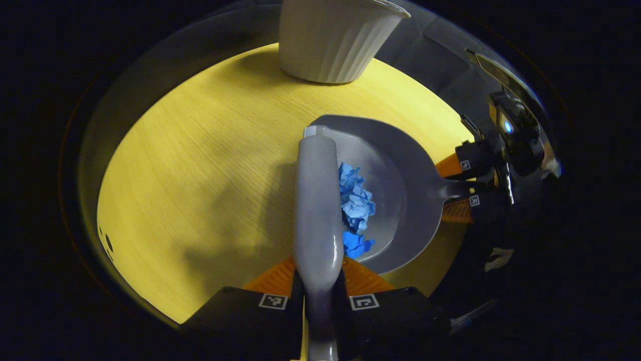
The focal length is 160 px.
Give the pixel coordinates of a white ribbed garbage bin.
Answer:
(330, 37)

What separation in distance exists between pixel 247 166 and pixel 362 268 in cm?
19.2

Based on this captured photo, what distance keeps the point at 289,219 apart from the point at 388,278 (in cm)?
18.6

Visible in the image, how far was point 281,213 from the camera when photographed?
0.195 m

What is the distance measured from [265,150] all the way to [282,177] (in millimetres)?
51

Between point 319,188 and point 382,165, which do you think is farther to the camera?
point 382,165

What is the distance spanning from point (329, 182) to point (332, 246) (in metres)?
0.058

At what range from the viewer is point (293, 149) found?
218 mm

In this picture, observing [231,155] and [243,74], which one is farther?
[243,74]

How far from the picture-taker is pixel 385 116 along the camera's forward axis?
270 millimetres

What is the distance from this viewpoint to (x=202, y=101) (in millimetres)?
211

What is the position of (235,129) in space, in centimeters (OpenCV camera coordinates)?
(-13.1, -9.4, 21.1)

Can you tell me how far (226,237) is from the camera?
17.1 centimetres

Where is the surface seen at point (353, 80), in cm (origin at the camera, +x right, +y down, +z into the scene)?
(7.7, -26.4, 28.9)

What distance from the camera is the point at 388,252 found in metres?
0.185

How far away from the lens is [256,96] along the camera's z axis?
0.758 feet

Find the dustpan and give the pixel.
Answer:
(400, 180)

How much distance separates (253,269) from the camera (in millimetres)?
169

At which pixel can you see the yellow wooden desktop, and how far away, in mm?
(200, 165), 187 mm

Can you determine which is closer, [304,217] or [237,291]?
[237,291]

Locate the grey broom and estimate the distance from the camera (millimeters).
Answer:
(316,200), 123 millimeters
